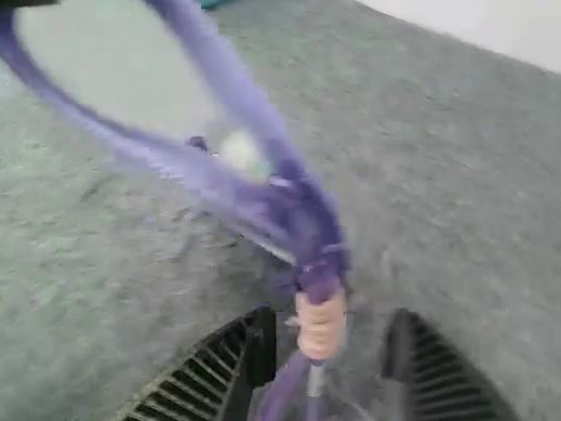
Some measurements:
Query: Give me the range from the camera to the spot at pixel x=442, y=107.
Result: I'd estimate 41.3cm.
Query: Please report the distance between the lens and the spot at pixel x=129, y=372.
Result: It's about 27.4cm away.
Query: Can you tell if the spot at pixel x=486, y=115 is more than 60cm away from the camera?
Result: No
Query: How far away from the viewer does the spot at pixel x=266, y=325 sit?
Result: 11.7cm, roughly.
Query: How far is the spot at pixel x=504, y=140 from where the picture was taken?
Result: About 38.4cm from the camera.
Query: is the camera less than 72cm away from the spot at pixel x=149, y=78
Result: Yes
